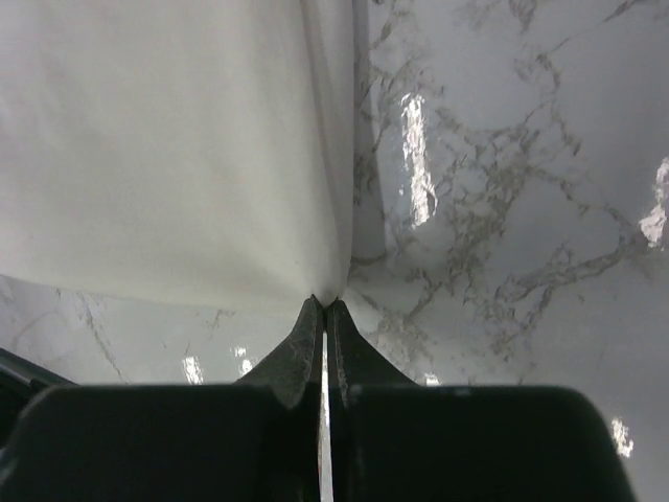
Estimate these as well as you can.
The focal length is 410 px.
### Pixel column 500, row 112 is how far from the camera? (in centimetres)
approx. 10.9 centimetres

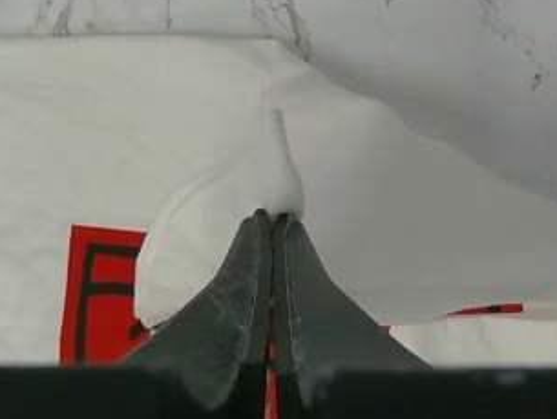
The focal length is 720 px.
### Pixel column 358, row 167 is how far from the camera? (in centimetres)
approx. 38.0 centimetres

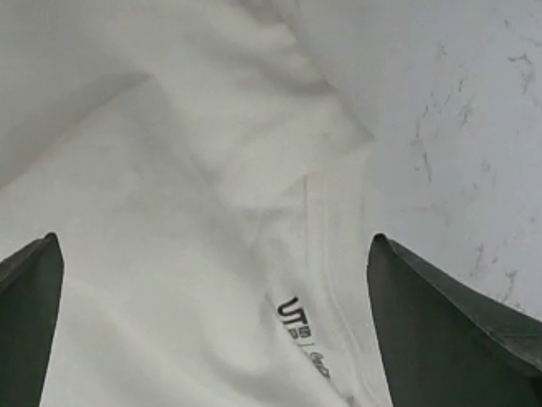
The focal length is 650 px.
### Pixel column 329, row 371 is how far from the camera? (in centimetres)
approx. 30.0 centimetres

